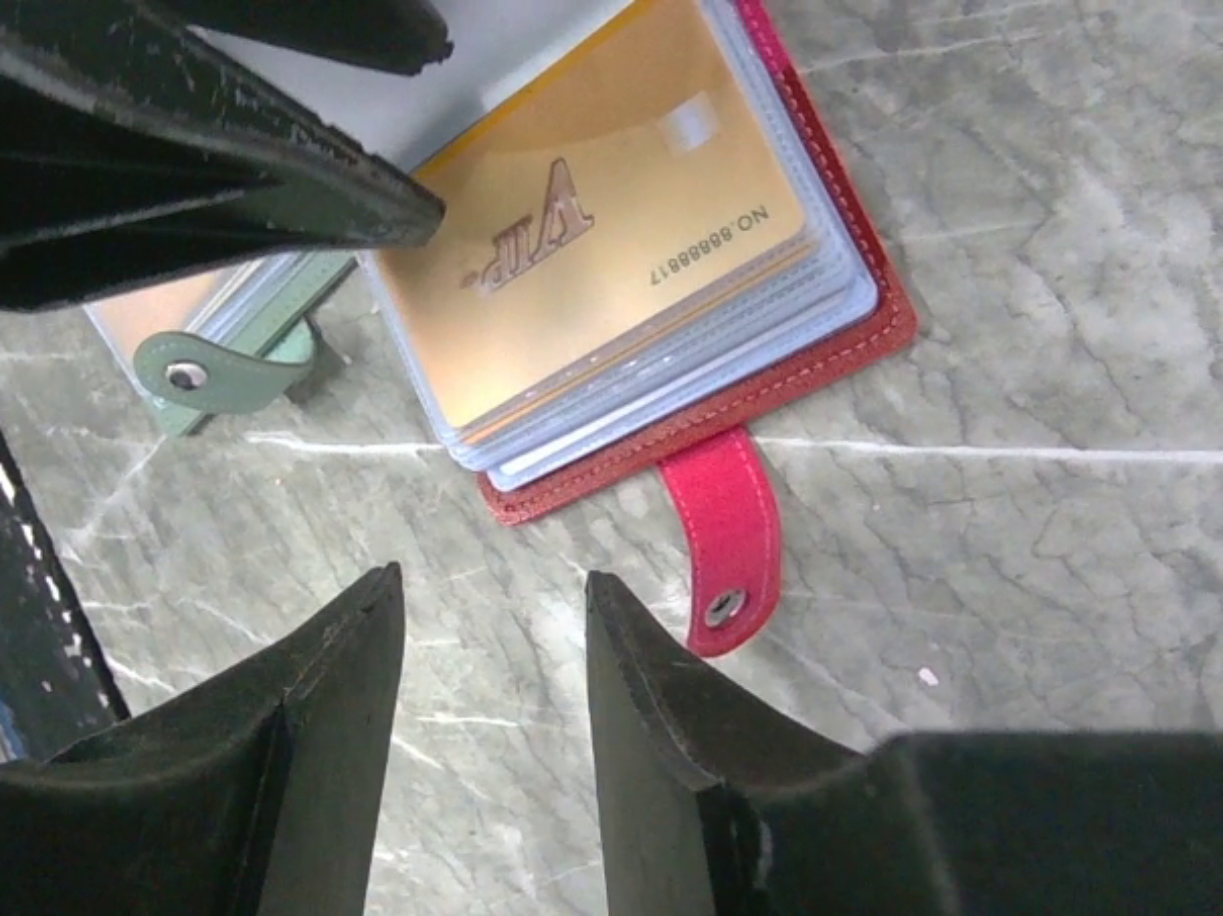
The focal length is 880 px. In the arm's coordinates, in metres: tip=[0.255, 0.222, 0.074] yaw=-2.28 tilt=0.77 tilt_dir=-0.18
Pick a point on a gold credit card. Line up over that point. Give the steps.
Gold credit card: pixel (611, 182)
Where the gripper would land: (622, 506)
Error right in the picture ≈ 0.004 m
Error up in the picture ≈ 0.071 m
Picture right, in the arm's axes = (cos(yaw), sin(yaw)) = (cos(-2.28), sin(-2.28)) = (-0.651, -0.759)
Picture up, in the arm's axes = (-sin(yaw), cos(yaw)) = (0.759, -0.651)
Move = error right × picture right + error up × picture up = 0.004 × (-0.651, -0.759) + 0.071 × (0.759, -0.651) = (0.051, -0.049) m
New position = tip + move = (0.255, 0.222) + (0.051, -0.049) = (0.306, 0.173) m
Distance to move = √(0.051² + (-0.049)²) = 0.071 m
Lined up before the move (within 0.02 m)? 0.071 ≥ 0.02, so no
